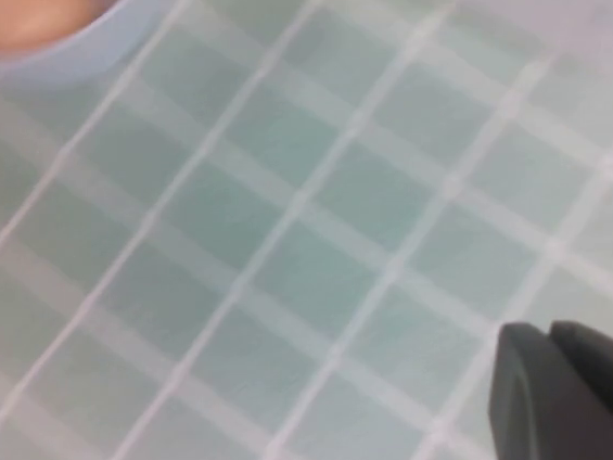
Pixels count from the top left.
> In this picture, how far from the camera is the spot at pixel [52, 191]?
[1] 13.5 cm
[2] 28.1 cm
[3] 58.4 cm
2
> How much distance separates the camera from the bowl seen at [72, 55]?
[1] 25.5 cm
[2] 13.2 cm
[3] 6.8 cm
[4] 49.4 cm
1
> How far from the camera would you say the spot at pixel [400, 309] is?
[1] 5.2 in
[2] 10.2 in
2
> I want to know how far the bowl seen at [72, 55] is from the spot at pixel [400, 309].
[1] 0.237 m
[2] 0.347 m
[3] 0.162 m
3
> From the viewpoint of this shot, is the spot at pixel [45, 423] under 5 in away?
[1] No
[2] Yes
1
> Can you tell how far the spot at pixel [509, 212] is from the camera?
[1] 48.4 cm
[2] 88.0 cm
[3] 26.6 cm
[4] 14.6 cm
3
